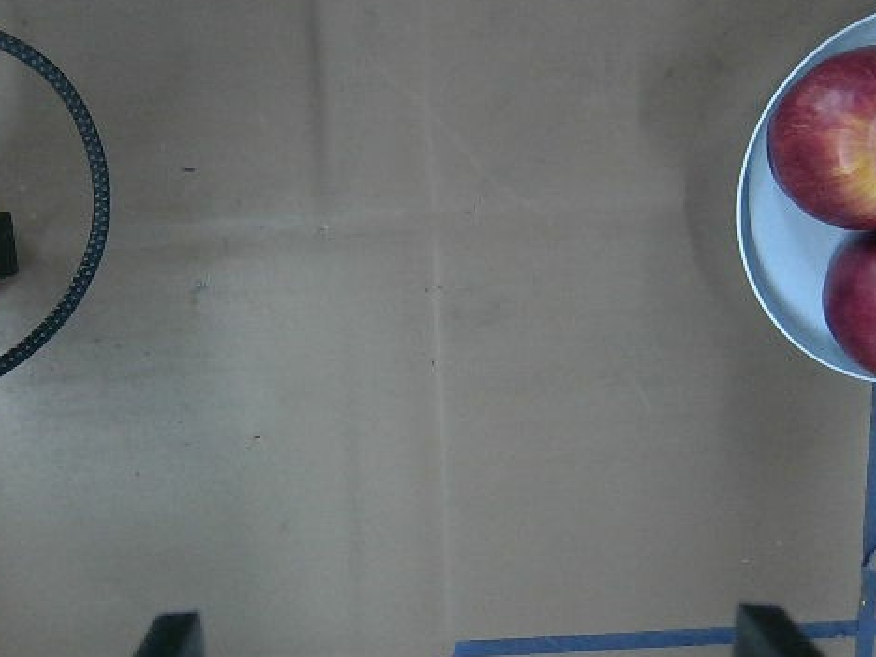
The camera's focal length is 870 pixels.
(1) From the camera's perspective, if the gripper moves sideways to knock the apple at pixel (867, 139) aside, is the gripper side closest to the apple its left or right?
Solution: right
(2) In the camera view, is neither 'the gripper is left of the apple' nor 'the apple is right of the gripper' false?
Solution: yes
